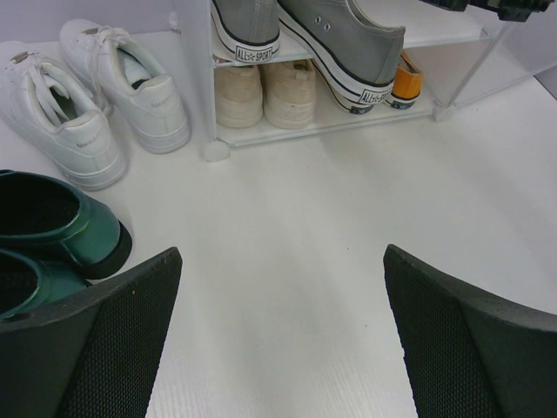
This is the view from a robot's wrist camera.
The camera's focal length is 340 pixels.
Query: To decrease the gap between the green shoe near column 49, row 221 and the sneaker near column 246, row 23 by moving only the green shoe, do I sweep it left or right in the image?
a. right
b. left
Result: a.
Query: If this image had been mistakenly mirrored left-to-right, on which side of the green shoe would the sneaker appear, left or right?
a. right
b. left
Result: b.
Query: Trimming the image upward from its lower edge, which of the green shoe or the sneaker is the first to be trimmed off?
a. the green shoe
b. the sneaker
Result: a.
